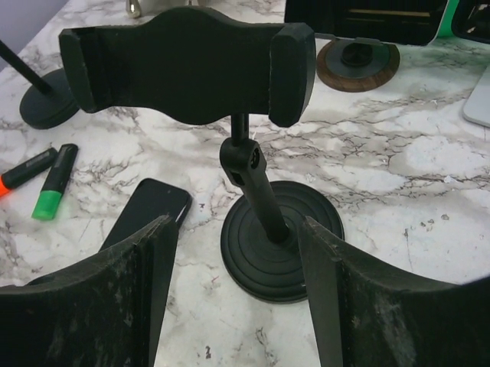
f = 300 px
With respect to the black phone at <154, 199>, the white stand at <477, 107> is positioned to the right in the frame.
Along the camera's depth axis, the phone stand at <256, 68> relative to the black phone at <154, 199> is closer.
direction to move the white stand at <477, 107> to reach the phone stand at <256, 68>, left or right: left
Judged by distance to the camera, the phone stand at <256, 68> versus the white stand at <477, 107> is closer.
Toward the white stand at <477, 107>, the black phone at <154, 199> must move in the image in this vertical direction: up.
